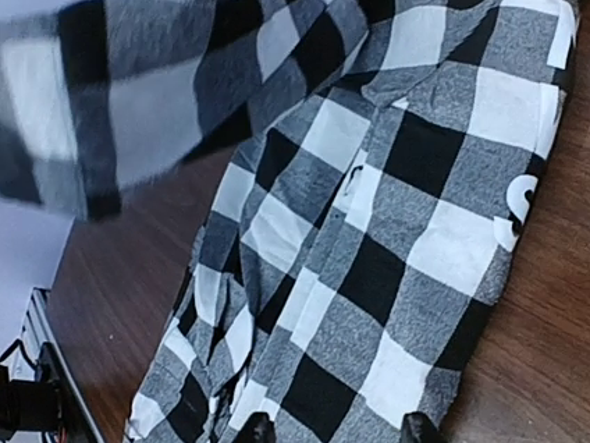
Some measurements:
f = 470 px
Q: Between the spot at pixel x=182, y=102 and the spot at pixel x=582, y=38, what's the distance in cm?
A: 21cm.
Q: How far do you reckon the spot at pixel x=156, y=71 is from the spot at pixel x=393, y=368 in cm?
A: 17cm.
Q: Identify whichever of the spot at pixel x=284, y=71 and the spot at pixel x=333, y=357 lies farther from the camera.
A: The spot at pixel x=333, y=357.
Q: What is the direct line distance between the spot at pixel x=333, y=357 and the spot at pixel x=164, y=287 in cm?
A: 21cm.
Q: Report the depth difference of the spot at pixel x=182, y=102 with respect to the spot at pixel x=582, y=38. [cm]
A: -4cm.
